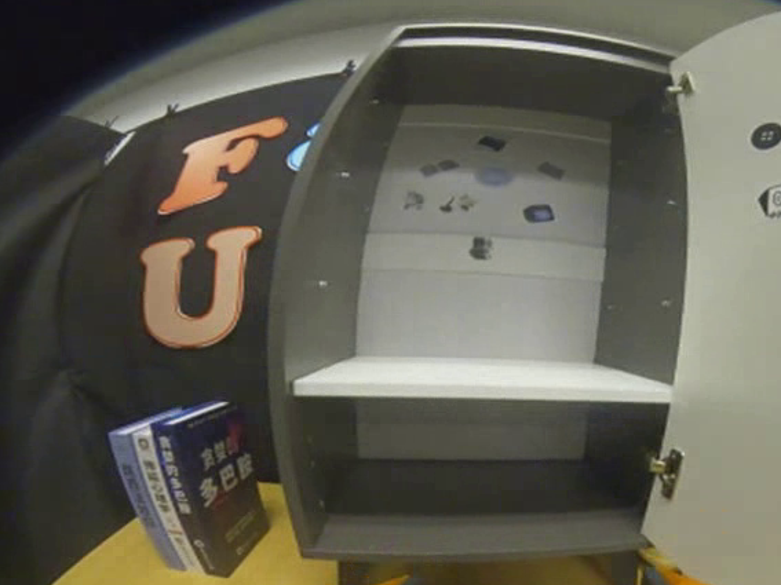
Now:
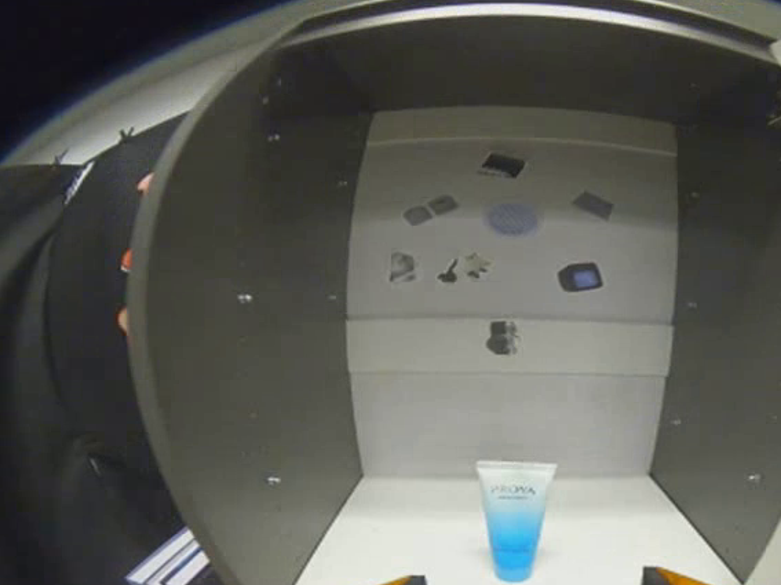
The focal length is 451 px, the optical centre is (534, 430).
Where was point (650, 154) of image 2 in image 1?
[593, 141]
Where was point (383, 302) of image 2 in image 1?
[396, 222]
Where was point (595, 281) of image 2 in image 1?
[549, 216]
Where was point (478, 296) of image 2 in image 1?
[466, 222]
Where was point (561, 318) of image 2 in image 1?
[524, 238]
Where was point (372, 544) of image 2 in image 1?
[377, 367]
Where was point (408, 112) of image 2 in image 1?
[427, 101]
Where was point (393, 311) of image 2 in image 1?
[403, 229]
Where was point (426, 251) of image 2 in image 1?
[432, 192]
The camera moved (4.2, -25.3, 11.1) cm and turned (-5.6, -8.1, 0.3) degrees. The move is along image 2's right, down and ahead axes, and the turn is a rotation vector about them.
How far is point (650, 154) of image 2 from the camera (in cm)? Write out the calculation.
In image 1: (593, 141)
Lens distortion: too large to triangulate
Estimated depth ≈ 43.1 cm
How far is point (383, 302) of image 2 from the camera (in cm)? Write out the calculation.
In image 1: (396, 222)
Lens distortion: too large to triangulate
Estimated depth ≈ 46.7 cm
